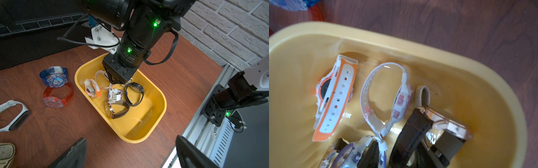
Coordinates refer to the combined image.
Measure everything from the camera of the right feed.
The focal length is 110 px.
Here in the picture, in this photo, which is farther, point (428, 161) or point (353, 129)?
point (353, 129)

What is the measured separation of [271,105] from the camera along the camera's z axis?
71 millimetres

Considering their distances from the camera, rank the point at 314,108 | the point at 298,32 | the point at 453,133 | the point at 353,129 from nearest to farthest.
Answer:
the point at 298,32, the point at 453,133, the point at 314,108, the point at 353,129

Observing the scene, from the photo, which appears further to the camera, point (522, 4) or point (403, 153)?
point (522, 4)

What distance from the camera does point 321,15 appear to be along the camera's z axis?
10.9 cm

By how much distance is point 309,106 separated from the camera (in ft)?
0.330

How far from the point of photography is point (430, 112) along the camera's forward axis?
80mm

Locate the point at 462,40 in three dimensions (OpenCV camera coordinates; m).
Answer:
(0.059, -0.042, 0.116)

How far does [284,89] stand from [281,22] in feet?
0.273

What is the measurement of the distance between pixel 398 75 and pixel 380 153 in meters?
0.076

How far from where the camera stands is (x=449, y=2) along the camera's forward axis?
110mm

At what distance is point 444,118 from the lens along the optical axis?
0.078 metres

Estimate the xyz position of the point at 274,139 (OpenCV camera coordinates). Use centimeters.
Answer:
(-9.8, 3.9, 8.0)

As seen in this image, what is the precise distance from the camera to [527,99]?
12.7 cm

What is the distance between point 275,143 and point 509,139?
0.162 m

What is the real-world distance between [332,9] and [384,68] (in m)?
0.074

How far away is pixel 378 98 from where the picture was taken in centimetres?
12.2

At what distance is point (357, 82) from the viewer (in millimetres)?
119

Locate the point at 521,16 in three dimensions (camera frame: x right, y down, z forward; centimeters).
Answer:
(11.4, -6.0, 11.3)

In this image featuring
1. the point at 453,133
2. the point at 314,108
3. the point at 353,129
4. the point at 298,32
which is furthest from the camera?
the point at 353,129

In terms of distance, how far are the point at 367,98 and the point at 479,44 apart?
0.128 metres

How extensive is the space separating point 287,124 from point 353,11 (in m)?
0.110

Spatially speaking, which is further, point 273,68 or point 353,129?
point 353,129
